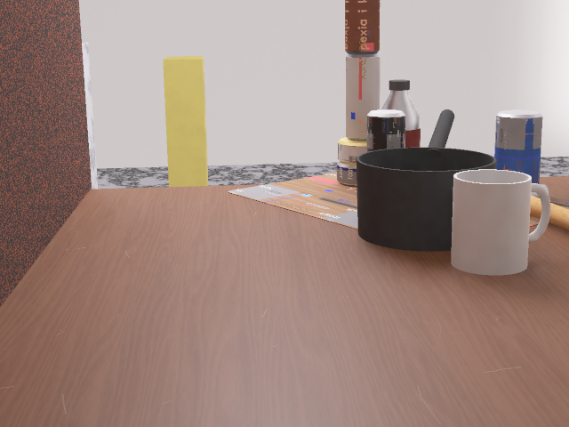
**Question:** Report the depth value at the can located at (361, 92).
A. 73.1 cm B. 39.3 cm C. 136.0 cm
**Answer:** C. 136.0 cm

**Question:** How do the pot located at (412, 196) and the point at (109, 353) compare, which is closer to the camera?
A. the pot located at (412, 196) B. the point at (109, 353)
**Answer:** B. the point at (109, 353)

**Question:** Which of the point at (374, 28) or the mug located at (494, 221) is the shorter distance from the camera?
A. the mug located at (494, 221) B. the point at (374, 28)
**Answer:** A. the mug located at (494, 221)

**Question:** Tell me the distance from the camera to the point at (512, 164).
A. 48.6 cm B. 127.7 cm C. 78.8 cm
**Answer:** B. 127.7 cm

**Question:** If I'm looking through this camera, how far away is the point at (383, 108)?
A. 214.8 cm B. 128.7 cm C. 358.4 cm D. 77.1 cm
**Answer:** B. 128.7 cm

**Question:** What's the camera's distance to the point at (502, 217)?
A. 155.1 cm B. 92.2 cm C. 260.7 cm
**Answer:** B. 92.2 cm

**Question:** Camera-to-point at (484, 248) range?
A. 188.1 cm B. 93.3 cm
**Answer:** B. 93.3 cm

**Question:** How far back from the lens is the point at (462, 222)?
A. 94.3 cm B. 58.0 cm
**Answer:** A. 94.3 cm

